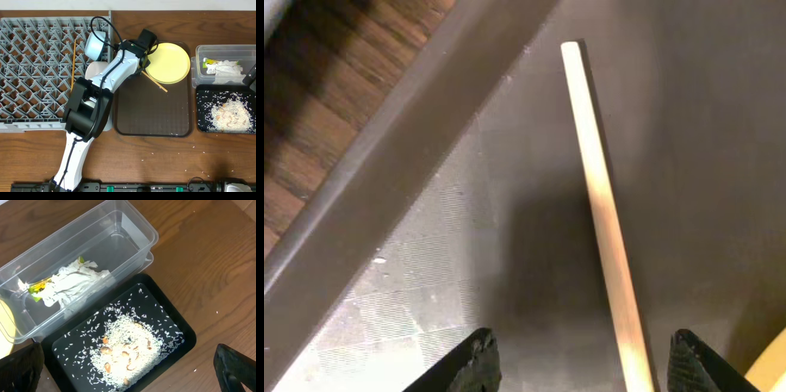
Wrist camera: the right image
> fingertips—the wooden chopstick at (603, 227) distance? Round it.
3 centimeters.
